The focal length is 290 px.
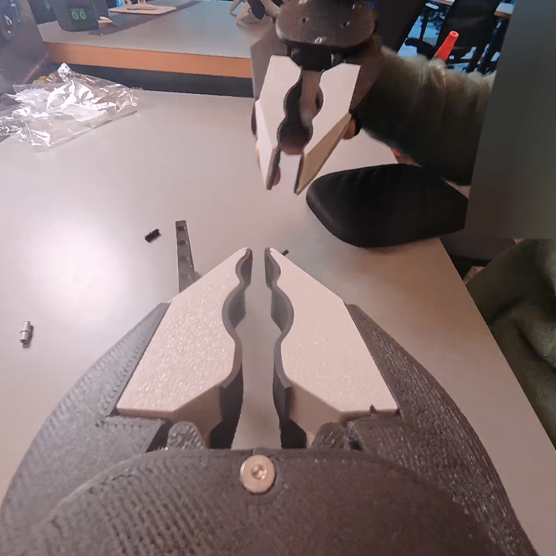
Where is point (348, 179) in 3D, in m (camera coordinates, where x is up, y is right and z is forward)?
(0.117, 0.081, 0.346)

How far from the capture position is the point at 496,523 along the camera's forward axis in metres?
0.050

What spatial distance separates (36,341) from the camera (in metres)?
0.191

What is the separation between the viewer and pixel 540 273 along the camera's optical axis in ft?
0.849

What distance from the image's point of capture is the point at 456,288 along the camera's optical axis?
26.8 cm

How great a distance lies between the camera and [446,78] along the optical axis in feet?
0.933

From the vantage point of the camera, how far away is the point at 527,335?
0.255 m

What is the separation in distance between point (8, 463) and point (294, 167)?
1.291 feet

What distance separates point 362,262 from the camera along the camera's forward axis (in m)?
0.280

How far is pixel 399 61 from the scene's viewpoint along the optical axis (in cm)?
27.0

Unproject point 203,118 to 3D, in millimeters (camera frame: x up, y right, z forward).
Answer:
(279, -133, 493)

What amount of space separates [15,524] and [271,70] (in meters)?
0.257

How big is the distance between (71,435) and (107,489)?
1.8cm

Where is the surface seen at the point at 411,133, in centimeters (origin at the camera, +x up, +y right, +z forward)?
(14.8, 13.4, 30.3)

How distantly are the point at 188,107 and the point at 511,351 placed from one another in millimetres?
586

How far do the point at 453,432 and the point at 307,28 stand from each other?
263mm

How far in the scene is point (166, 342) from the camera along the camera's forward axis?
0.079m
